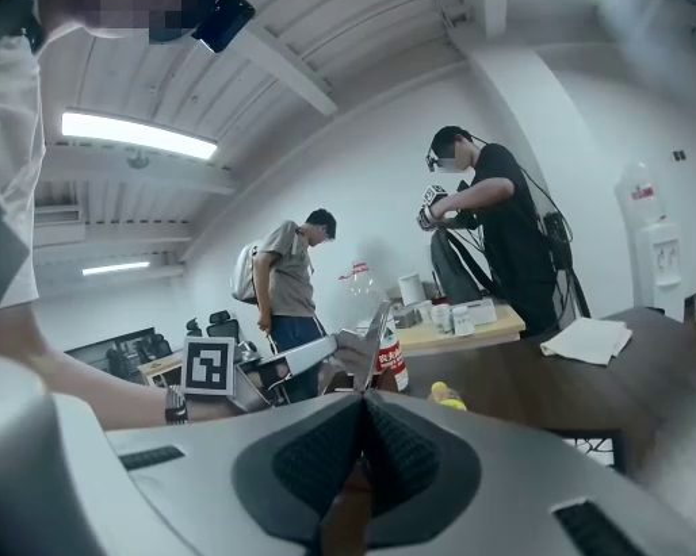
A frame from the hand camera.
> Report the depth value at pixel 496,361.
Somewhere near 0.417 metres.
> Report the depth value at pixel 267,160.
Somewhere near 2.096 metres.
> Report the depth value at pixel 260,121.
Somewhere near 1.561 metres.
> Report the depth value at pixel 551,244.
Somewhere near 0.585 metres.
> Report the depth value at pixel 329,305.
Somewhere near 1.981 metres.
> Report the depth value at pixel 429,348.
Somewhere near 0.712 metres.
